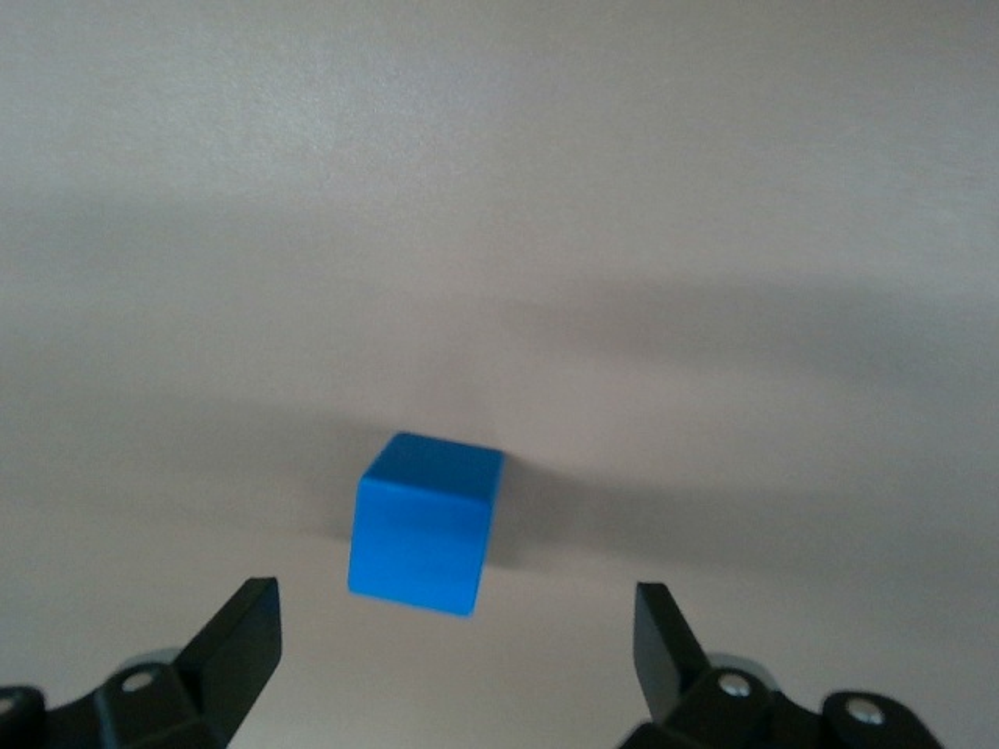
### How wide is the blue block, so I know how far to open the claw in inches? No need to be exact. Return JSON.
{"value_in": 2}

